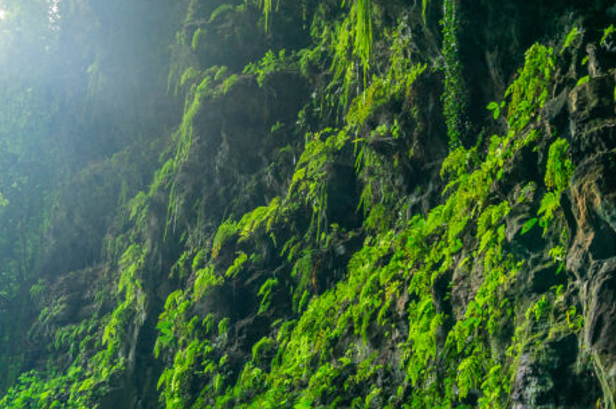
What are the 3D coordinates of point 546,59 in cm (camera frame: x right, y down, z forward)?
(273, -169, 943)

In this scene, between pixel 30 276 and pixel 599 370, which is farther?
pixel 30 276

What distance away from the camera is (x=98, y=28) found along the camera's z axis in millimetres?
19707

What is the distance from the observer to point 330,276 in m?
12.0

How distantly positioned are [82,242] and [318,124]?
8.55m

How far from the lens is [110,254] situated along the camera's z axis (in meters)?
18.3

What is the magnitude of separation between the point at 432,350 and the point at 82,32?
14.4 meters

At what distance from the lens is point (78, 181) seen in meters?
20.0

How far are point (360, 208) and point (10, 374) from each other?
37.8 ft

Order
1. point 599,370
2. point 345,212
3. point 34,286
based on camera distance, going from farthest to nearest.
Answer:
point 34,286, point 345,212, point 599,370

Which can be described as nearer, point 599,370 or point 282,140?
point 599,370

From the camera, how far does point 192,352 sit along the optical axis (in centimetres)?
1340

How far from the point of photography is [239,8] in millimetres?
15739

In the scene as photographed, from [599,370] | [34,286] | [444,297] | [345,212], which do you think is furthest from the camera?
[34,286]

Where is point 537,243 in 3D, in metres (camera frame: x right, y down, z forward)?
(2.30, 0.38, 8.40)

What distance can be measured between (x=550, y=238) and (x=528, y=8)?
298cm

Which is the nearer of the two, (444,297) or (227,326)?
(444,297)

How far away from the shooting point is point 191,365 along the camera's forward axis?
1334 cm

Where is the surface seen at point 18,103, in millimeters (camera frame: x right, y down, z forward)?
(-7856, -2721, 20854)

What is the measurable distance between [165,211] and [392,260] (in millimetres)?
6543

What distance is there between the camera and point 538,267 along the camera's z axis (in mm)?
8290

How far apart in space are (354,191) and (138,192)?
7.33 m

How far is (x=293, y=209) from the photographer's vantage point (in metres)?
13.1
